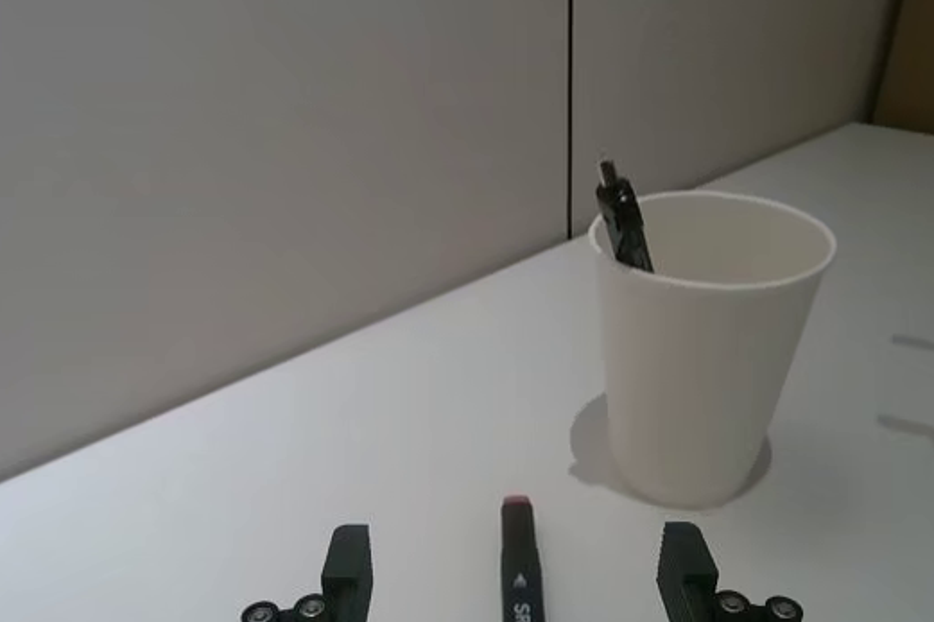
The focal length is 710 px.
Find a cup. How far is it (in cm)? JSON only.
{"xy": [701, 330], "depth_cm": 23.8}
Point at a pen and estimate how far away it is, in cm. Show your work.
Pixel: (619, 205)
Edge pixels: (604, 158), (637, 268)
Apparent size = √((637 − 604)² + (268 − 158)²) = 115 px
Actual size ≈ 3.8 cm
Distance = focal length × actual size / apparent size = 710 × 3.8 / 115 = 23.5 cm
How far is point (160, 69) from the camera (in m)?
0.32
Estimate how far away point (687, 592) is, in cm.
16.0
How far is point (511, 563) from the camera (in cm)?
26.1
